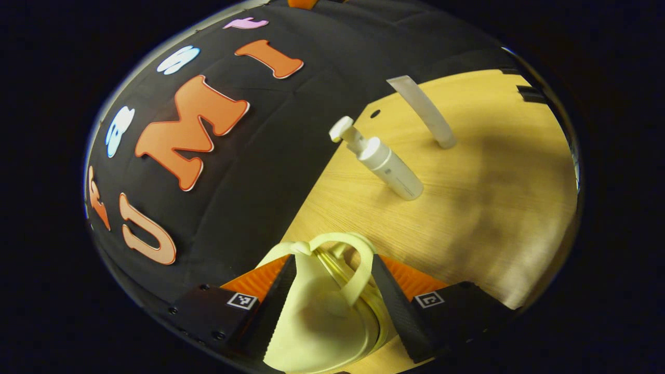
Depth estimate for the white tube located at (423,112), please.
8.2 in.
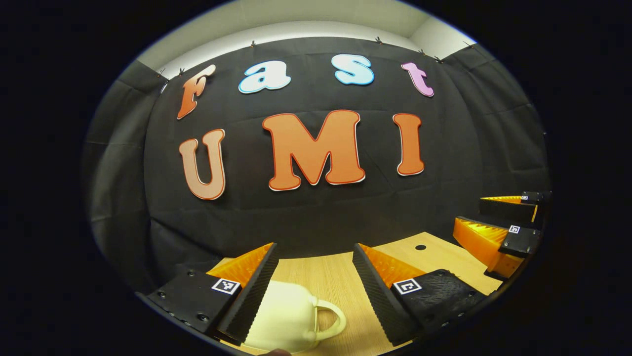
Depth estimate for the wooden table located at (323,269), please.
22.5 in.
